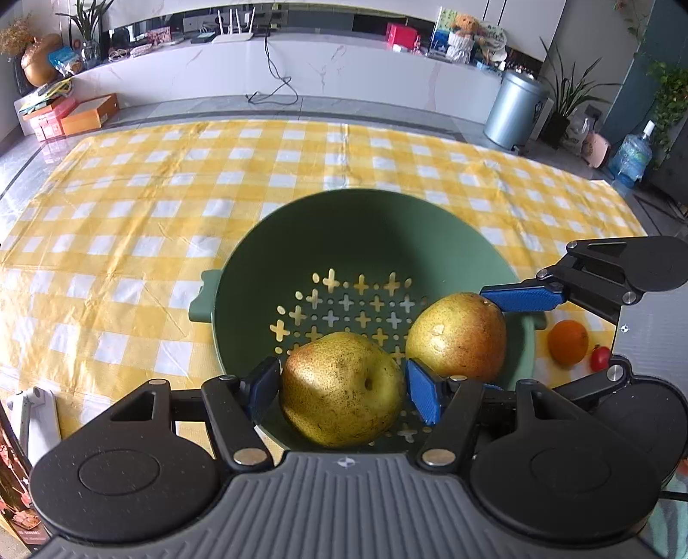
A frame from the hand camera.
- Estimate the real-world distance between point (255, 266) and point (118, 181).
- 11.9 inches or so.
- Estimate the real-world distance between point (370, 329) and point (562, 72).
- 85.9 inches or so.
- Estimate the real-world distance between point (135, 302) and point (401, 255).
- 9.4 inches or so.
- depth from camera for point (135, 302)
- The depth is 9.5 inches.
- How far does point (401, 255) lie from the point of view of this shot?
- The depth is 10.6 inches.
- the depth at point (255, 266)?
- Roughly 8.2 inches from the viewpoint.
